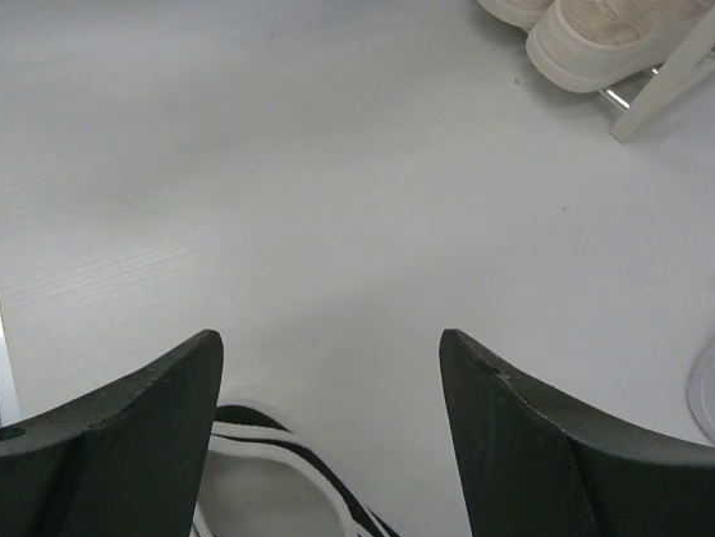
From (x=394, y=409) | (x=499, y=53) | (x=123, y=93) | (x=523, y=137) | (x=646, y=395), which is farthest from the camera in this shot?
(x=499, y=53)

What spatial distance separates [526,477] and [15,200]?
0.399m

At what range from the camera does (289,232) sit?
37.3 cm

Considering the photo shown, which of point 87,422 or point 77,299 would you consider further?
point 77,299

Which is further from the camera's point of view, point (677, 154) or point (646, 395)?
point (677, 154)

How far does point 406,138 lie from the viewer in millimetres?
426

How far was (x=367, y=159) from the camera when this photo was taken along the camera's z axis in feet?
1.350

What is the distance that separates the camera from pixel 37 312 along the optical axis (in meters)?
0.323

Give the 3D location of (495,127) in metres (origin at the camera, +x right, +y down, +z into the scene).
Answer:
(0.121, -0.124, 0.444)

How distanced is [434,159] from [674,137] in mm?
233

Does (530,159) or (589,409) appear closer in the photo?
(589,409)

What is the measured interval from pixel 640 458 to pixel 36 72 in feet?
1.635

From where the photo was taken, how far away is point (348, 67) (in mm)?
454

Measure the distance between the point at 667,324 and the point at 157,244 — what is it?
0.381m

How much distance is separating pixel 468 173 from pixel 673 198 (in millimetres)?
180

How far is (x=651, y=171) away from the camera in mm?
444

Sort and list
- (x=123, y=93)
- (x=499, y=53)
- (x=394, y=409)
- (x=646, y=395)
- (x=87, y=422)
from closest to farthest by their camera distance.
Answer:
(x=87, y=422) < (x=394, y=409) < (x=646, y=395) < (x=123, y=93) < (x=499, y=53)

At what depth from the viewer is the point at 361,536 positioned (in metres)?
0.220

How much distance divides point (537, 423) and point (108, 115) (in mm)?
420

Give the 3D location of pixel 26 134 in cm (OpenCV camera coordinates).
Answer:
(-25.9, -10.5, 38.2)

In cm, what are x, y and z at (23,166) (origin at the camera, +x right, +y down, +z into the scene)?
(-25.3, -7.7, 37.0)

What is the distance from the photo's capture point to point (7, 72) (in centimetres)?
40.7

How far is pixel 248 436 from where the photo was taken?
237mm
